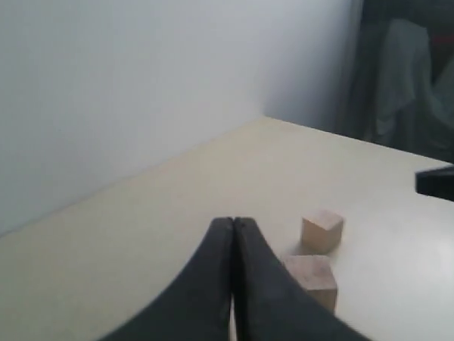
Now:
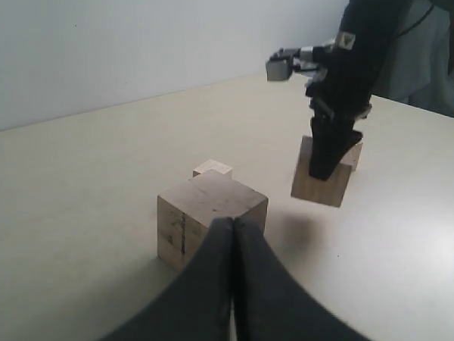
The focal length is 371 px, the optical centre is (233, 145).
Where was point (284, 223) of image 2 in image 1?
hidden
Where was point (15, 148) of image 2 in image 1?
[12, 259]
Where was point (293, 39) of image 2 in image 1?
[275, 85]
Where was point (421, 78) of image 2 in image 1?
[405, 95]
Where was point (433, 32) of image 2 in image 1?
[413, 50]
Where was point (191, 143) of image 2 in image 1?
[182, 228]
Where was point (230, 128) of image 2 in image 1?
[220, 202]
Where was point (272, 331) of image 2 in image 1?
on the gripper
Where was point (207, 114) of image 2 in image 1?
[197, 187]
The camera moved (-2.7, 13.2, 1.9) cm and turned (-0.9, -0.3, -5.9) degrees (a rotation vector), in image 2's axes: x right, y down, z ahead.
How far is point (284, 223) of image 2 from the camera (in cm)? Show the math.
Same point in image 1: hidden, so can't triangulate
Depth by eye ≈ 47.0 cm
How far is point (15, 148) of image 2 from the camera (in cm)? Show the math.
Same point in image 1: (12, 259)
Lens distortion: small
Corrected for the turn = (12, 259) rotated by (0.9, 0.3, 5.9) degrees = (5, 229)
Shift in y = 229 - 148 = 81 px
Pixels from centre = 229 - 145 = 84 px
Depth = (focal length * move down - pixels from centre * move ahead) / shift = (371 * 13.2 - 84 * 1.9) / 81 = (4897.2 - 159.6) / 81 = 4737.6 / 81 = 58.5 cm
